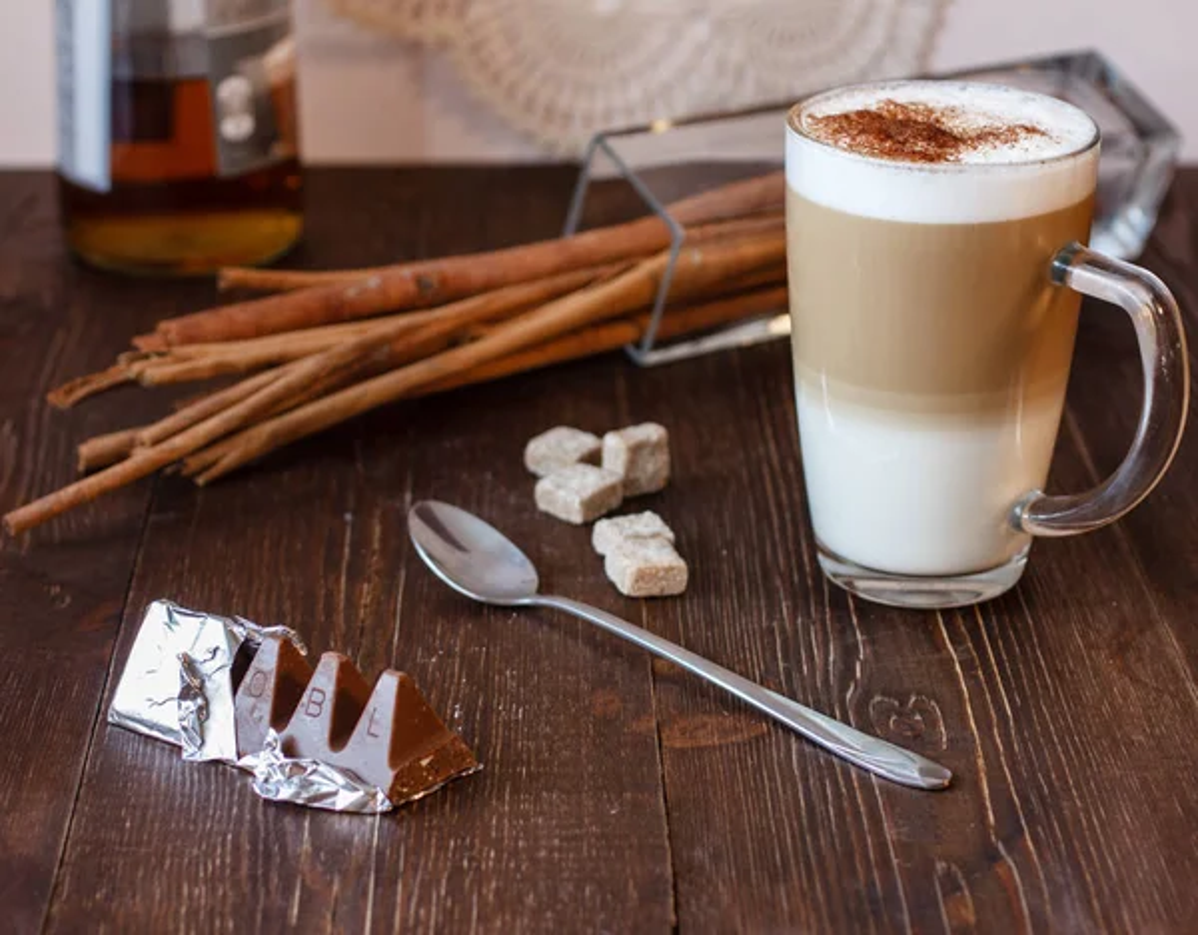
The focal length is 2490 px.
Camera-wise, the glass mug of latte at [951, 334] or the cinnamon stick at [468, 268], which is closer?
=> The glass mug of latte is in front.
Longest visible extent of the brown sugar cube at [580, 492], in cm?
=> It measures roughly 2.3 cm.
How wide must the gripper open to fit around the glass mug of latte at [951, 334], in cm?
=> I'd put it at 12.5 cm.
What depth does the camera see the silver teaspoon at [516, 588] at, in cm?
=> The silver teaspoon at [516, 588] sits about 62.6 cm away.
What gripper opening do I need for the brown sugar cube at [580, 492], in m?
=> That'd be about 0.016 m.
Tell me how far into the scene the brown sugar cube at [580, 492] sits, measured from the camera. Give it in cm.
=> Depth: 66.3 cm.
